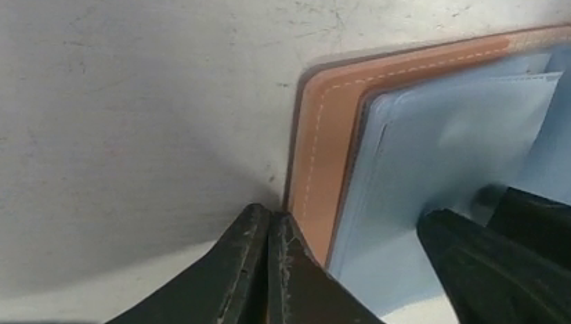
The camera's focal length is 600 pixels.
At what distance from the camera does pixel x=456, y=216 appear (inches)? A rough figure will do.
7 inches
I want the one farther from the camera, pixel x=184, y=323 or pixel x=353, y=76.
Pixel x=353, y=76
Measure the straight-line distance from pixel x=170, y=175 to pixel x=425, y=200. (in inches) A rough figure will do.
3 inches
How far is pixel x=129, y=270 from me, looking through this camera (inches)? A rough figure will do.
6 inches
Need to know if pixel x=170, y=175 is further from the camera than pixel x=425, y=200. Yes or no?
No
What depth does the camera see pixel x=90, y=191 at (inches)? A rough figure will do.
5 inches
